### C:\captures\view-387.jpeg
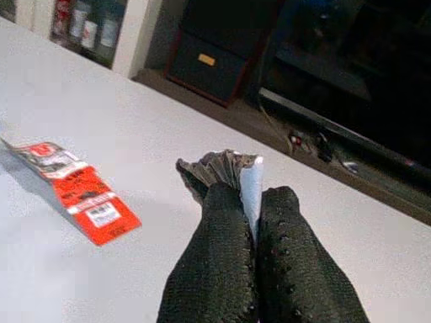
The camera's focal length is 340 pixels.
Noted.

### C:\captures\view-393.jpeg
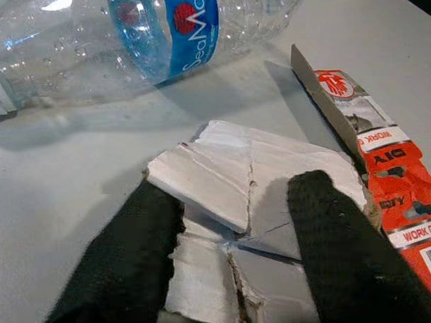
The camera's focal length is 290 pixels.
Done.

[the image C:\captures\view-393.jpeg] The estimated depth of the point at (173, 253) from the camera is 8 cm.
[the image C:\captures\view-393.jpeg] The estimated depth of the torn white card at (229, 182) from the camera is 9 cm.
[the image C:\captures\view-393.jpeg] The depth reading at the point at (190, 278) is 7 cm.
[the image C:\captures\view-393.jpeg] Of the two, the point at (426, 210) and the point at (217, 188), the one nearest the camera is the point at (217, 188).
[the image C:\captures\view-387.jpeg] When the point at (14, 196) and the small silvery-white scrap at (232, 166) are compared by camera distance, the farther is the point at (14, 196).
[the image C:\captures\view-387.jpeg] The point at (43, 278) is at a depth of 24 cm.
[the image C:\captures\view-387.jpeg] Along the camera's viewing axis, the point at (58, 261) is 26 cm out.
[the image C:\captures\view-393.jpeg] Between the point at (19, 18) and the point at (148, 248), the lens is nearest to the point at (148, 248).
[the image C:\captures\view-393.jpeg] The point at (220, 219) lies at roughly 8 cm from the camera.
